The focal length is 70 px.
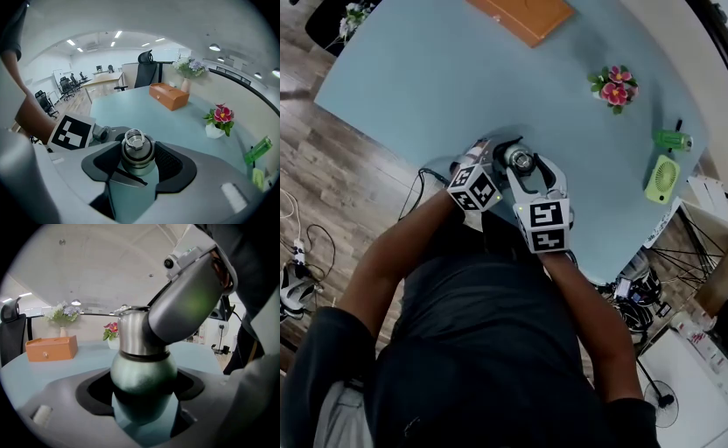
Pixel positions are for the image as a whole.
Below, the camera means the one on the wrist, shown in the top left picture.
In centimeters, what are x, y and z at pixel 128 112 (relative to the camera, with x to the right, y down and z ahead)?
(-6.6, 0.3, 36.8)

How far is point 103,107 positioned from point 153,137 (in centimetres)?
35.1

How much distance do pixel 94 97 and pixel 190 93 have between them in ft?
10.380

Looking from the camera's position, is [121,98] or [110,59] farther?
[110,59]

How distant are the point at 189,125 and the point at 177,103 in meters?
0.134

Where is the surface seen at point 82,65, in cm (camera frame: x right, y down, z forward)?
(-443.1, -354.2, 357.2)

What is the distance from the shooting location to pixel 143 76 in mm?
860

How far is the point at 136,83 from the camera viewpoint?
1.030 meters

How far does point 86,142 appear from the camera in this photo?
89 mm

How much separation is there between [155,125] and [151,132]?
41mm

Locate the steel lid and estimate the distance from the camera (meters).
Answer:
[138, 150], 0.083 meters

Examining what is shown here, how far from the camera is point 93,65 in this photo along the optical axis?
3938 mm

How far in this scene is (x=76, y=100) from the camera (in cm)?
244.3

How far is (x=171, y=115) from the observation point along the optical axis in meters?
0.338

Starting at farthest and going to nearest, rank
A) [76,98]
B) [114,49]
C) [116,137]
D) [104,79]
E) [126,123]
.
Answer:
[114,49], [76,98], [104,79], [126,123], [116,137]

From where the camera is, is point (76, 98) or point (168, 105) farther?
point (76, 98)

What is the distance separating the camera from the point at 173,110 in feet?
1.202

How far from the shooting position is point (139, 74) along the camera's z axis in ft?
3.180
